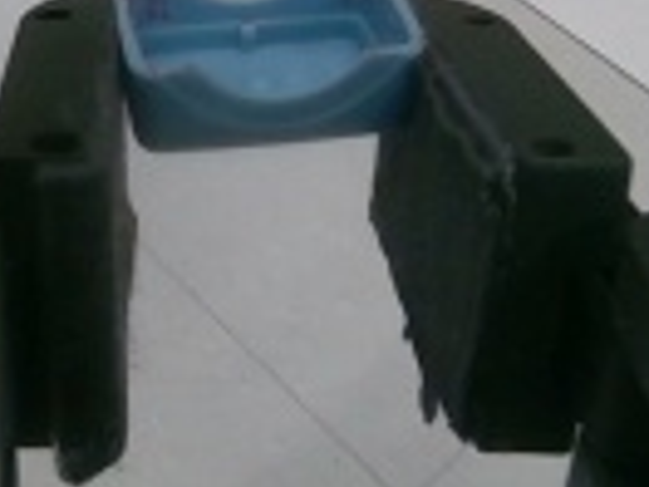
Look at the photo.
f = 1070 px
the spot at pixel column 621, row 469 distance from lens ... 83 mm.
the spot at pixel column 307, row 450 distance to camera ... 167 mm.
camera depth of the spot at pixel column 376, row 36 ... 89 mm.
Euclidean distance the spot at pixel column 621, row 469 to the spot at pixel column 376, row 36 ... 38 mm.
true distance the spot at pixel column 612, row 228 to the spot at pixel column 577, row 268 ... 4 mm.
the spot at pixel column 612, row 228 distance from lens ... 80 mm.
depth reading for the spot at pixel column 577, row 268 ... 81 mm.
